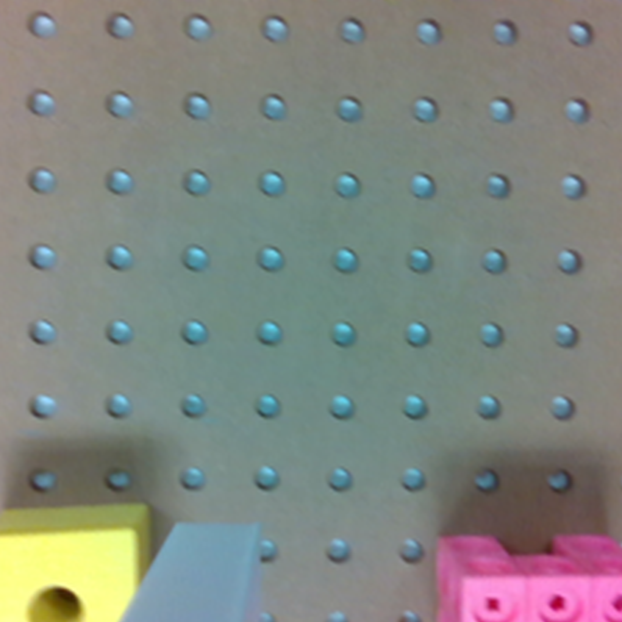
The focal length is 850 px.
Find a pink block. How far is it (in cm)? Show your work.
Pixel: (559, 587)
Edge pixels: (528, 598), (590, 598)
Size in the image = 590 - 528 = 62 px
Real size ≈ 1.9 cm
Distance = focal length * real size / size in the image = 850 * 1.9 / 62 = 26.0 cm
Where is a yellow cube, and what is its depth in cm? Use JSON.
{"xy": [56, 573], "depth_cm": 26.3}
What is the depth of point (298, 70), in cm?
28.4
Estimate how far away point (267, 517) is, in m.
0.295
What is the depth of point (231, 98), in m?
0.284
